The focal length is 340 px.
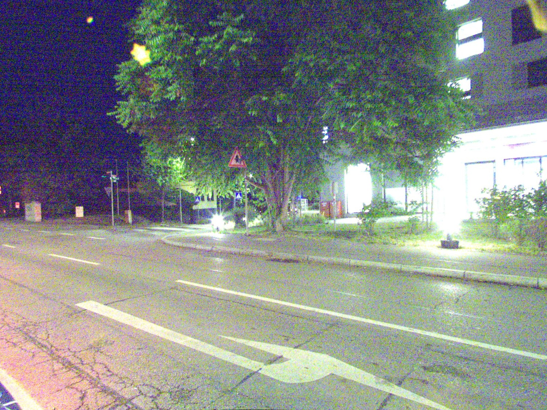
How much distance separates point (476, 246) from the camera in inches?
349

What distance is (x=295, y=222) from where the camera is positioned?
17303 millimetres

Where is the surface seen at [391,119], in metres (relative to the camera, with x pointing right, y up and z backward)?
(2.81, 1.98, -8.35)

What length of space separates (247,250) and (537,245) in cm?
716

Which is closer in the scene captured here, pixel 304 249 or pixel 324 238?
pixel 304 249

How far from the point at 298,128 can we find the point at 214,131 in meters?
3.06

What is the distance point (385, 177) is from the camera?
13477mm

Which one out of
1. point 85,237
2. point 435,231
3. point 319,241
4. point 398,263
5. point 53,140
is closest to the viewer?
point 398,263

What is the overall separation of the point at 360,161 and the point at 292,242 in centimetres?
438

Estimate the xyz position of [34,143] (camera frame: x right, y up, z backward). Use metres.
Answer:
(-22.56, 5.65, -30.85)

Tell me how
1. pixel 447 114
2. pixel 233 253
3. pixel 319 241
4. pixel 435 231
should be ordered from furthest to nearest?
pixel 435 231 → pixel 319 241 → pixel 233 253 → pixel 447 114

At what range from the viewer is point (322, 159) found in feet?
35.2

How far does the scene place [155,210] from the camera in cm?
3745

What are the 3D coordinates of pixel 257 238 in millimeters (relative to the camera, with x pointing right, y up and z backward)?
(-546, -1133, -11781)

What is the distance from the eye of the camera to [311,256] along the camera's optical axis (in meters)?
8.32

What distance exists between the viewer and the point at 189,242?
38.4ft

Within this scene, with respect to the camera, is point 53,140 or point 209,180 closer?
point 209,180

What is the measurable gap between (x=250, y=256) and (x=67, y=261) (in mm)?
4697

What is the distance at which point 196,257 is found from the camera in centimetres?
923

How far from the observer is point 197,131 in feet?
40.2

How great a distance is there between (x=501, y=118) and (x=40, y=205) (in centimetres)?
3355

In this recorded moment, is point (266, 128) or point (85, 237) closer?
point (266, 128)

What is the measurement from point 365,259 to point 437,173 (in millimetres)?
4602
